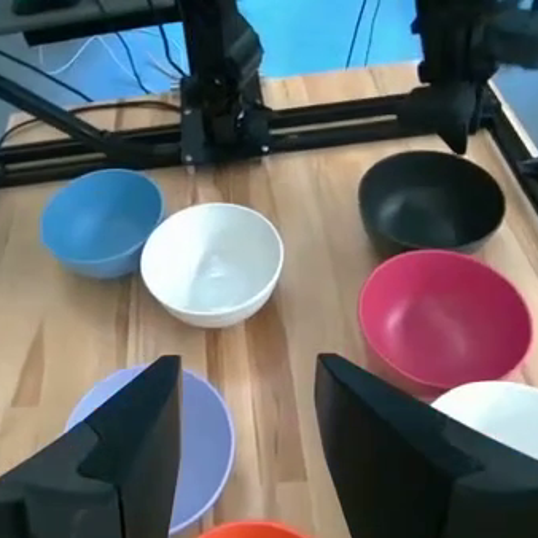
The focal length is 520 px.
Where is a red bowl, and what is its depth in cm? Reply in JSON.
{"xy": [444, 319], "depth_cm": 53.1}
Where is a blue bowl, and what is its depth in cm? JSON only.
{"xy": [105, 209], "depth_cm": 66.1}
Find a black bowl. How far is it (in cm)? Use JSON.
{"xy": [430, 196], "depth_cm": 61.1}
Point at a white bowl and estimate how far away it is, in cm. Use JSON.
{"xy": [212, 263], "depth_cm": 60.5}
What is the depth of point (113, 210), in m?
0.661
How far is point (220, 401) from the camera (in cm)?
44.7
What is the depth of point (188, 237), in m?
0.593
